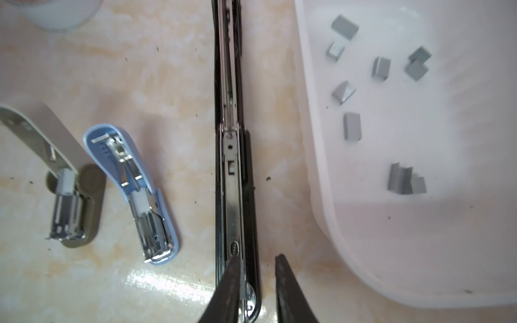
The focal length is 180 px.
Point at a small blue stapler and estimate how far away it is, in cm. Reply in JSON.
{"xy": [108, 143], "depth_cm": 13.9}
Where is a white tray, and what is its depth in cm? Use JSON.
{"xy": [428, 247], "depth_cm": 15.3}
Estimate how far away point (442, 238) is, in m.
0.152
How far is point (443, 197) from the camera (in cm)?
15.9
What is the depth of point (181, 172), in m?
0.168
